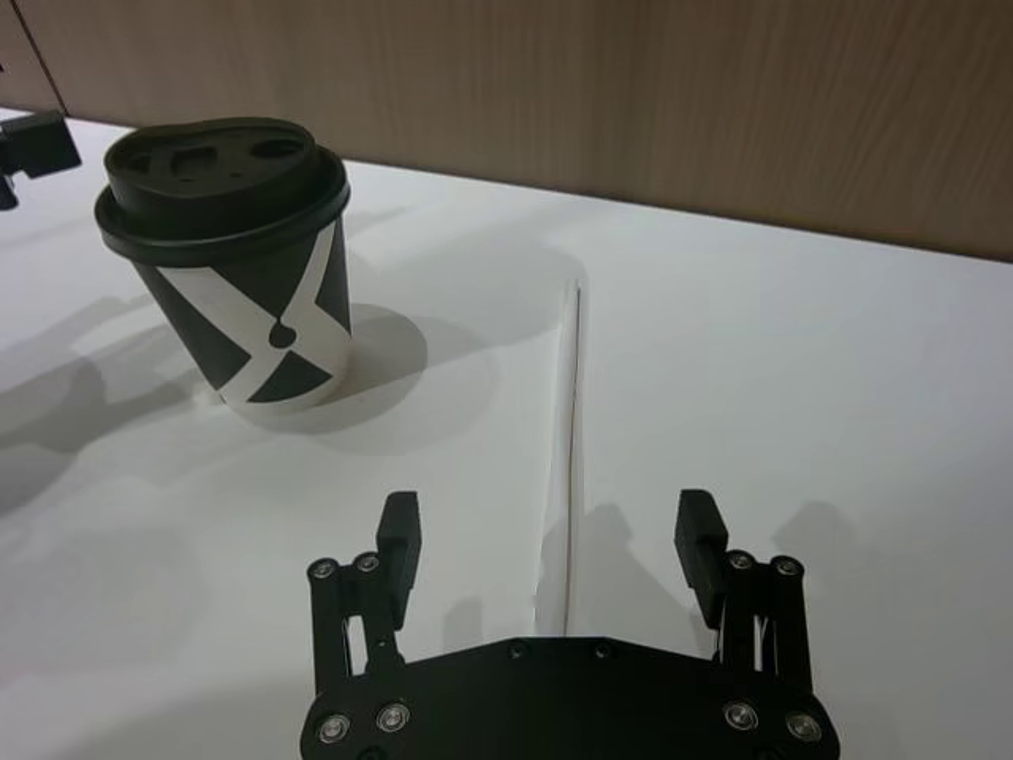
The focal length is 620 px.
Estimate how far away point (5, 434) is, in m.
0.269
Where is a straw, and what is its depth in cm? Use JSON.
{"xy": [573, 412], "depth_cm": 27.9}
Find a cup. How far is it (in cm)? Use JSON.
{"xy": [239, 262], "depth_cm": 21.1}
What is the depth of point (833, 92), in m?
0.335
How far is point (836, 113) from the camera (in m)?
0.341
